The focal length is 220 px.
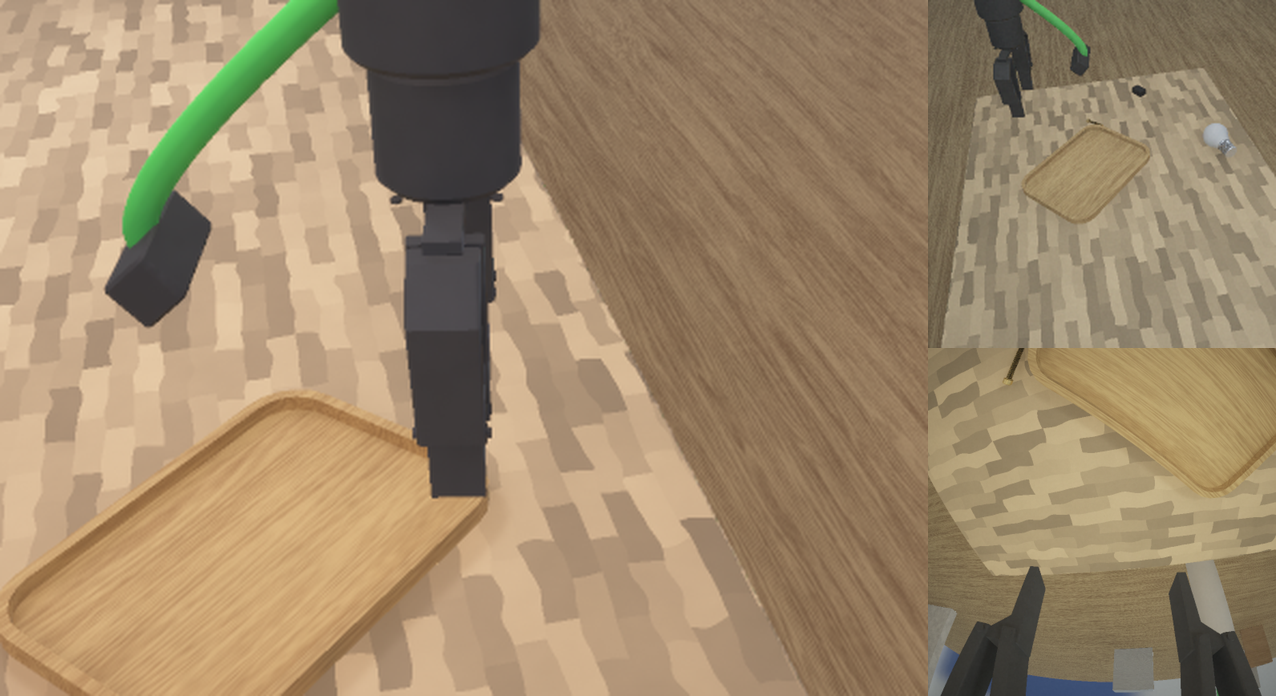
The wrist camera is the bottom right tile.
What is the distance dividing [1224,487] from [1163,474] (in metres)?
0.07

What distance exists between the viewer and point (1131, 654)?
6.906ft

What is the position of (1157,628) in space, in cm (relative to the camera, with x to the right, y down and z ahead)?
(49.4, 96.2, 181.3)

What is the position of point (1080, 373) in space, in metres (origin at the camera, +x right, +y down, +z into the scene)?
(-0.019, -0.123, 0.157)

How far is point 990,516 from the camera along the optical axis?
10.46 inches

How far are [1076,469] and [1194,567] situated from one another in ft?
1.70

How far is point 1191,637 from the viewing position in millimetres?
87

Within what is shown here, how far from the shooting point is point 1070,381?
0.532 feet

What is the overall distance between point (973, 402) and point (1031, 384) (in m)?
0.07

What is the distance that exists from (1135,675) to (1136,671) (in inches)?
1.56

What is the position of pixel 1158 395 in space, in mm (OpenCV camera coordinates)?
(46, -107, 164)

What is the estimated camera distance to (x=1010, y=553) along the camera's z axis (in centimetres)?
30.8

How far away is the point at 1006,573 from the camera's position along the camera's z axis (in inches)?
13.44

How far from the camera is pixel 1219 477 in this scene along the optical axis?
0.20 meters

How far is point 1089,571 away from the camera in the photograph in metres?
0.32

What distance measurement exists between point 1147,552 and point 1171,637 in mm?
2072

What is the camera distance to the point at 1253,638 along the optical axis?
1721 millimetres
